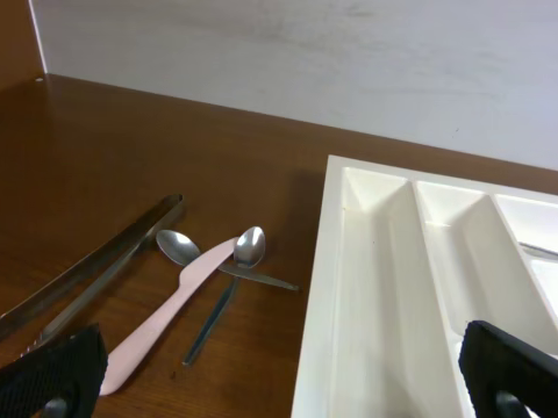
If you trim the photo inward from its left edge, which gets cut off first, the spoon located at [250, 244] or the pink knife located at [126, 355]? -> The pink knife
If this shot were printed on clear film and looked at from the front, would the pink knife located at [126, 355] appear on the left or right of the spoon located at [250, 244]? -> Left
